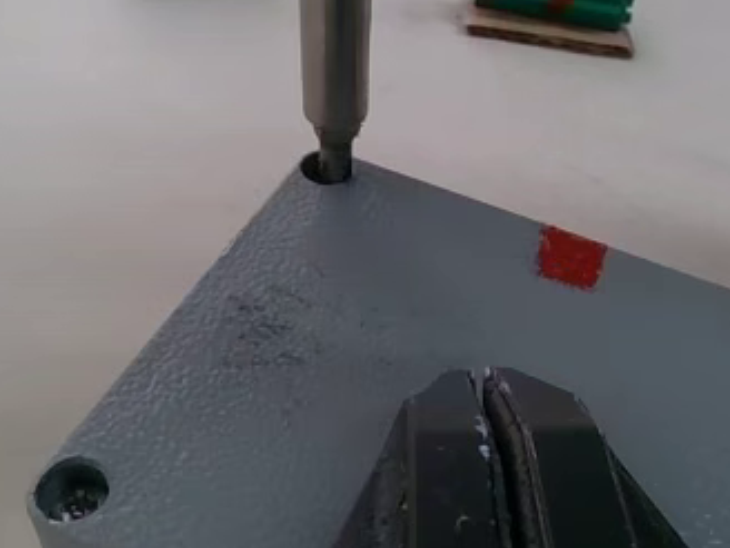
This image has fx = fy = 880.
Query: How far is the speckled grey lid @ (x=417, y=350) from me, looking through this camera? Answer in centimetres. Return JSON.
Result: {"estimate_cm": 11.4}
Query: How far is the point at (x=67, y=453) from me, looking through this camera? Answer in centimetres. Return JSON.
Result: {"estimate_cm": 9.8}
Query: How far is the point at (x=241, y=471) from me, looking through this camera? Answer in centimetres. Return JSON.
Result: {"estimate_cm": 10.0}
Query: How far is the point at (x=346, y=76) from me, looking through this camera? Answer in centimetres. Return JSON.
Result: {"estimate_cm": 12.0}
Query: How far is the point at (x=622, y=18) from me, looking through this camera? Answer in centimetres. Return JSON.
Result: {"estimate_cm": 26.3}
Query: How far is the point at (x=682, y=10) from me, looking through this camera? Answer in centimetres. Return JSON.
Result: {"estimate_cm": 28.4}
